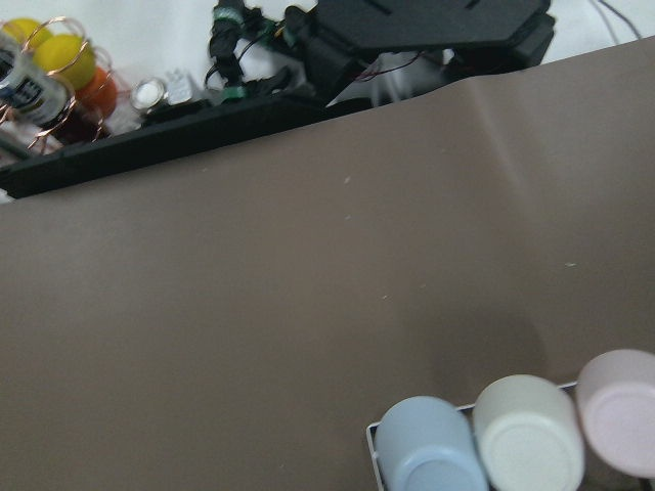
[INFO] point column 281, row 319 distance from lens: 47.9 centimeters.
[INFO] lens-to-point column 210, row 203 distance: 52.3 centimeters.
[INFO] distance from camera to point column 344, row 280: 48.1 centimeters.
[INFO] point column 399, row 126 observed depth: 51.4 centimeters.
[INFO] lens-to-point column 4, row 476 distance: 47.6 centimeters.
